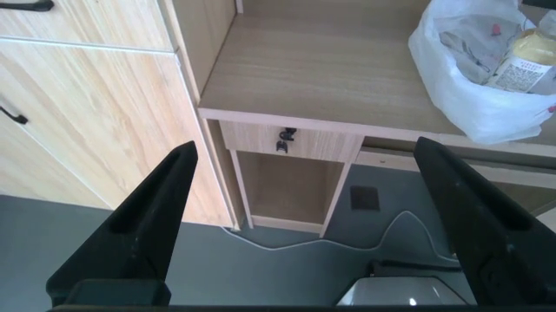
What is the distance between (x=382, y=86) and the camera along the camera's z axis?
0.557 m

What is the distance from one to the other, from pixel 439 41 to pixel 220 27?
1.363 feet

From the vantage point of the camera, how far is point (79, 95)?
55.0 cm

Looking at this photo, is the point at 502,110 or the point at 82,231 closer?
the point at 502,110

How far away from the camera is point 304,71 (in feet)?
1.891

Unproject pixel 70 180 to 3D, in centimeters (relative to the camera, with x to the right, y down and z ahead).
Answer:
(-64.4, 5.6, 90.0)

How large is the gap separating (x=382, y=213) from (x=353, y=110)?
75.9cm

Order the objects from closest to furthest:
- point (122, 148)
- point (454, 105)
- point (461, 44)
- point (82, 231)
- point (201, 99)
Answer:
point (454, 105) → point (201, 99) → point (461, 44) → point (122, 148) → point (82, 231)

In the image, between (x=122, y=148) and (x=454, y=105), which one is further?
(x=122, y=148)

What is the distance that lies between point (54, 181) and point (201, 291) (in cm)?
60.7

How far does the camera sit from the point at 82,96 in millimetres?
551

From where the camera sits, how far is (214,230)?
1.121 meters

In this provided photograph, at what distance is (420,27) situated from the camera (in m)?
0.540

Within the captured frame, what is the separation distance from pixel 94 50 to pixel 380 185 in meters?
1.098

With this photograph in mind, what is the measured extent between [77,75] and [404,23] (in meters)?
0.701

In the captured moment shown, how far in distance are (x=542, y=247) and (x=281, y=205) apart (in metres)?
0.974

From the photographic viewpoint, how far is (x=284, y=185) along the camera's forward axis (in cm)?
107.9

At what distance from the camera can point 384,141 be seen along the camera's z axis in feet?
1.932

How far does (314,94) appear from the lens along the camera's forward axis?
541 millimetres

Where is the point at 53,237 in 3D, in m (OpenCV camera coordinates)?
(-0.856, 0.288, 1.106)

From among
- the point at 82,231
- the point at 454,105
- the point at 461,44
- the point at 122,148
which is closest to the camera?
the point at 454,105

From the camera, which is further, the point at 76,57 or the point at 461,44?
the point at 461,44

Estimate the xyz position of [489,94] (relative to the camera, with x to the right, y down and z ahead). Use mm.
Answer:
(302, -98, 406)
